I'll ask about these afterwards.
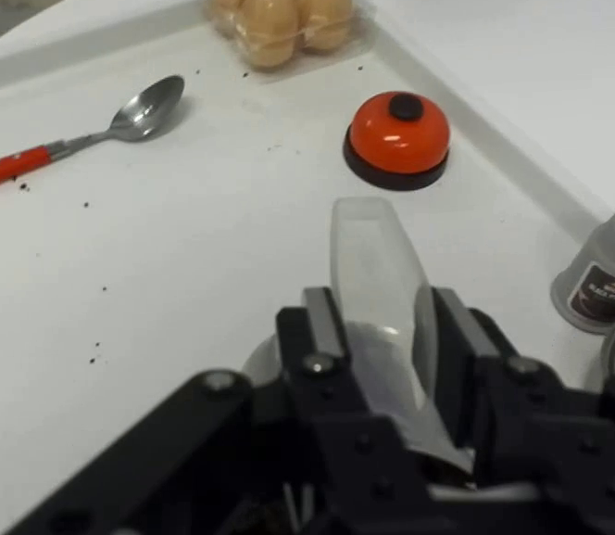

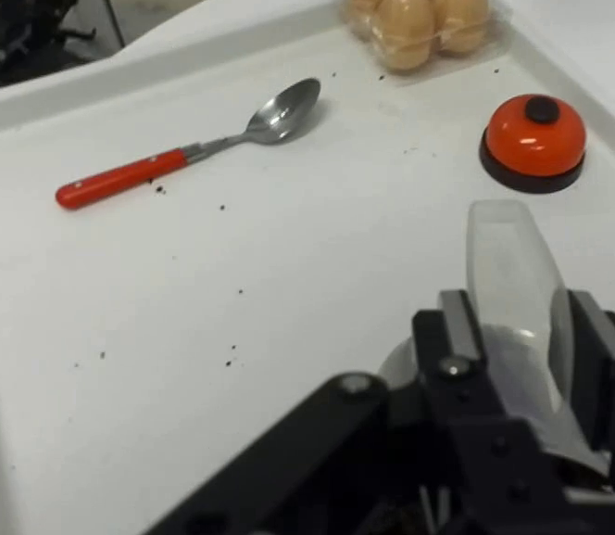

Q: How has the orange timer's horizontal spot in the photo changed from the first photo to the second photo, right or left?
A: right
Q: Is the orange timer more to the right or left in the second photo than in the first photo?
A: right
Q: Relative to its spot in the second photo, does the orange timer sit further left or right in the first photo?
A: left
